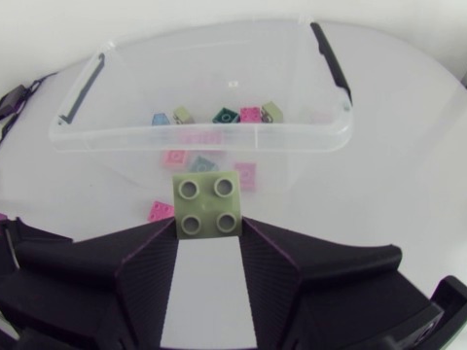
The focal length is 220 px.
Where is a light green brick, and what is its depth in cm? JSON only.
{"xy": [208, 206], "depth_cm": 9.9}
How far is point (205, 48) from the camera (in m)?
0.26
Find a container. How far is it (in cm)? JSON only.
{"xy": [200, 136], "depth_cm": 14.6}
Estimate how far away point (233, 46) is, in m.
0.26
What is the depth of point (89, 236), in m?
0.32
